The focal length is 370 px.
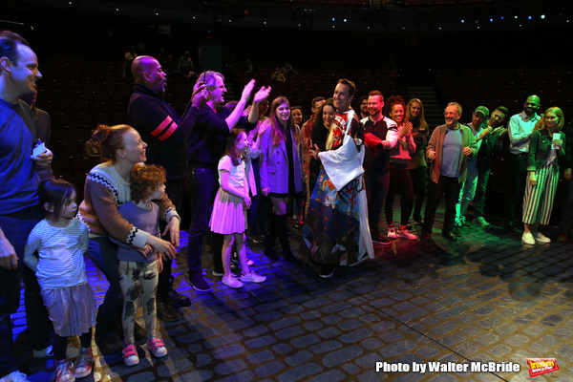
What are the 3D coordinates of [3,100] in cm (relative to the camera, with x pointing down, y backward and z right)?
(-47, -194, -148)

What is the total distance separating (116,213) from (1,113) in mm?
759

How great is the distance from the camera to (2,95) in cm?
193

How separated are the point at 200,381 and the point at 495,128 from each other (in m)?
5.17

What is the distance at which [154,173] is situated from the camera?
2.19m

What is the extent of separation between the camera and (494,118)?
5059mm

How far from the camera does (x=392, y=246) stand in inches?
175

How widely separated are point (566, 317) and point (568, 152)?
2.47m

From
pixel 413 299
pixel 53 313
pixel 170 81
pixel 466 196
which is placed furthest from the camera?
pixel 170 81

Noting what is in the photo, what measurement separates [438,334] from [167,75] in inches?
459

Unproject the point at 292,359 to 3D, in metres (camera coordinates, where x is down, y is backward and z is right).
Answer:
(1.05, -2.30, 0.04)

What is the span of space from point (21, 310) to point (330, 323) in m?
2.39

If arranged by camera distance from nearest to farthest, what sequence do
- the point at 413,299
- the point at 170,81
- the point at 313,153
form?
the point at 413,299 → the point at 313,153 → the point at 170,81

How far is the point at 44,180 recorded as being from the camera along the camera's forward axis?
219 cm

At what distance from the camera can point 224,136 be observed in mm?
3156

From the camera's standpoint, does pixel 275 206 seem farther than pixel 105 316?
Yes

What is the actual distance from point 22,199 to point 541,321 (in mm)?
3580

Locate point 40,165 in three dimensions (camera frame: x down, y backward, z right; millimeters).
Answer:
(-146, -2143, -1420)

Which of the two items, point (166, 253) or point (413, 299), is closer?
point (166, 253)

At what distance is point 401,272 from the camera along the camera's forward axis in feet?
12.1

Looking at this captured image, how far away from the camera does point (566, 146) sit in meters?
4.51

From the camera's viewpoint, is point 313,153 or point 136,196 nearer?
point 136,196

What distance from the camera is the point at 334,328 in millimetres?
2672
